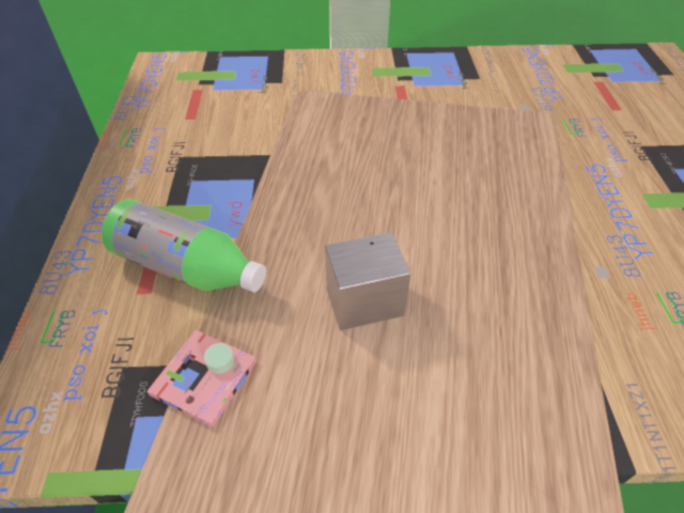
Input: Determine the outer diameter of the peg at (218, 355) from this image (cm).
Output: 2.7 cm.
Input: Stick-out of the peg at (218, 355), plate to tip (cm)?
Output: 1.2 cm.
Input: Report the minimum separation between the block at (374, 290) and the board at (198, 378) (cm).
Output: 9.1 cm.
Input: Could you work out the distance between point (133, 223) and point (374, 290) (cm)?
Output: 26.9 cm.
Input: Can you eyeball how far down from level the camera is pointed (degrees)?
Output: 49°.
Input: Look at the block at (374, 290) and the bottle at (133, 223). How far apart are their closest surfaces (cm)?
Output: 6.4 cm.
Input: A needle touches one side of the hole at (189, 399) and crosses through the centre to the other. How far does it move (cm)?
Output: 0.8 cm.
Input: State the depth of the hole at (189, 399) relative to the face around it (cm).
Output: 0.6 cm.
